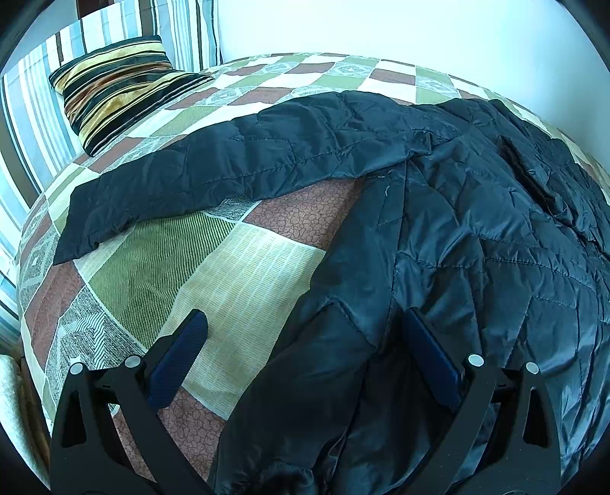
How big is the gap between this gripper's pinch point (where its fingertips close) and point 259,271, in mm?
33

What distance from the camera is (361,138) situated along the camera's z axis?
0.596ft

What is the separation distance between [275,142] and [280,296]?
0.14 metres

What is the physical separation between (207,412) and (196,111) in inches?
16.95

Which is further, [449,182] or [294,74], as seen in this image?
[294,74]

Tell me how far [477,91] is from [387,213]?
602mm

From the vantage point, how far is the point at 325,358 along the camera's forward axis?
8.2 cm

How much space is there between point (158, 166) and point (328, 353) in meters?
0.21

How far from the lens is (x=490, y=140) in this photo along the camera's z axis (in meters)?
0.20

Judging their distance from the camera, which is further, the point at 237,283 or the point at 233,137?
the point at 233,137

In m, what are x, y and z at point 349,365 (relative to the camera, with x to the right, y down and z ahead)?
(0.018, 0.047, 0.084)

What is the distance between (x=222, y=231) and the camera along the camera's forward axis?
15.4 cm

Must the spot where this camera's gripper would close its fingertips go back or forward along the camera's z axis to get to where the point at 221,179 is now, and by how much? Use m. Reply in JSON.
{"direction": "forward", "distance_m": 0.038}

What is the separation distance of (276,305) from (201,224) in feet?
0.28

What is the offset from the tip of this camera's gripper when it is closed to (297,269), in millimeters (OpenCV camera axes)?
(-4, -22, 1)

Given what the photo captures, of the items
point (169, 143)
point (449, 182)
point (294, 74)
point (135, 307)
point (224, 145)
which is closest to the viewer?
point (135, 307)

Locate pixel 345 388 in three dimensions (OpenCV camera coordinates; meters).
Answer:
(0.016, 0.055, 0.077)

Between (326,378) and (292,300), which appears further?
(292,300)

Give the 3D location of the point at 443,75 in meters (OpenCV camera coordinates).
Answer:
(0.382, -0.473, 0.433)

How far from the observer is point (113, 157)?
278 mm

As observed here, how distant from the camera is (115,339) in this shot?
102 millimetres

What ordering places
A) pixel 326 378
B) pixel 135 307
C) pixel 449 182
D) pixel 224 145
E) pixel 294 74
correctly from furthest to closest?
pixel 294 74 → pixel 224 145 → pixel 449 182 → pixel 135 307 → pixel 326 378

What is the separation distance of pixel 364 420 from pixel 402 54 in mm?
837

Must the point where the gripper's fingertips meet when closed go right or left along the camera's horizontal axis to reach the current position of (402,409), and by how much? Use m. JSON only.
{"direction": "right", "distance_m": 0.040}

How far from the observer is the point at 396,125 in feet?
0.61

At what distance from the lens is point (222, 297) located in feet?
0.40

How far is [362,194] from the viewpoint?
14.3 cm
